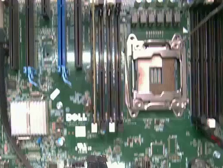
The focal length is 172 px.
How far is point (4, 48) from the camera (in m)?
0.218
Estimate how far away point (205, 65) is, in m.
0.212
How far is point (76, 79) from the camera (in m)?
0.218
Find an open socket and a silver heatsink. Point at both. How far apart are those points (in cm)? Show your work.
Open socket: pixel (156, 76), depth ≈ 21.2 cm
Silver heatsink: pixel (28, 118), depth ≈ 21.6 cm
Difference across the image ≈ 16.9 cm
Depth difference = 21.6 − 21.2 = 0.4 cm
Straight-line distance = √(difference across the image² + depth difference²) = √(16.9² + 0.4²) = 16.9 cm
